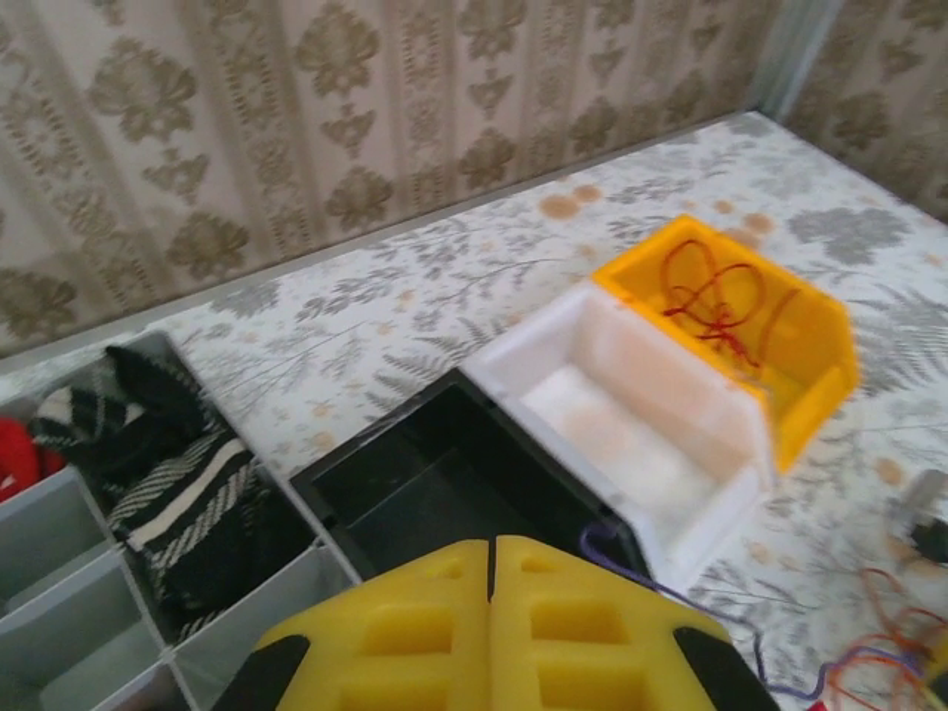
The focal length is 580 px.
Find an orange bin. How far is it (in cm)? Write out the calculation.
Location: (759, 322)
Edge pixels: (659, 232), (833, 410)
Size in the image = sqrt((833 - 659)**2 + (410 - 232)**2) = 249 px
Actual size ~ 17.9 cm
Distance from the camera = focal length * actual size / size in the image = 580 * 17.9 / 249 = 41.7 cm
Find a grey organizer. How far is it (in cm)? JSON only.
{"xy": [83, 637], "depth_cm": 30.1}
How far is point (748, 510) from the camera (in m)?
0.355
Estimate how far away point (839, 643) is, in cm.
33.8
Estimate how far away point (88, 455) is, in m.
0.302
